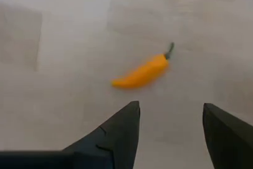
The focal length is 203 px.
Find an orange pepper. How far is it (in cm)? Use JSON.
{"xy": [143, 71], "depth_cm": 17.0}
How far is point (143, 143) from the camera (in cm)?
19.5
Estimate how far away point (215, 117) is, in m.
0.09
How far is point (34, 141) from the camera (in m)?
0.19
